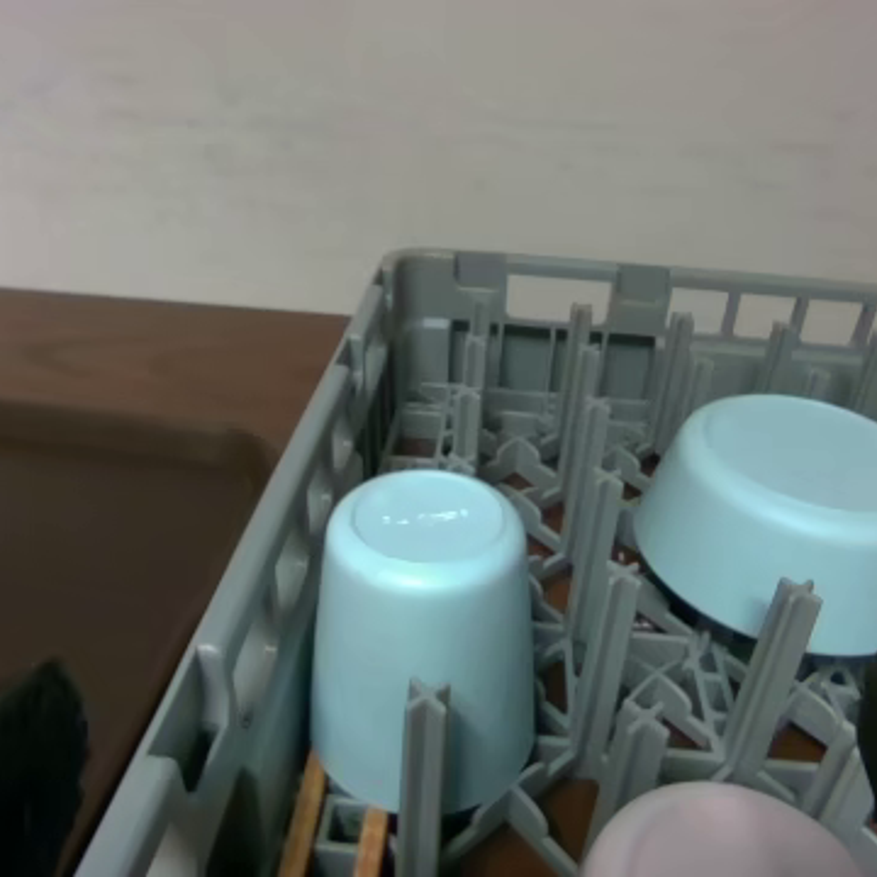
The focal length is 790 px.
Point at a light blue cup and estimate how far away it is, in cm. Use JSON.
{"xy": [425, 588], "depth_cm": 20.7}
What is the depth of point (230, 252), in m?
0.610
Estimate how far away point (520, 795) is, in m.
0.248
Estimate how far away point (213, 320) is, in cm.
60.3
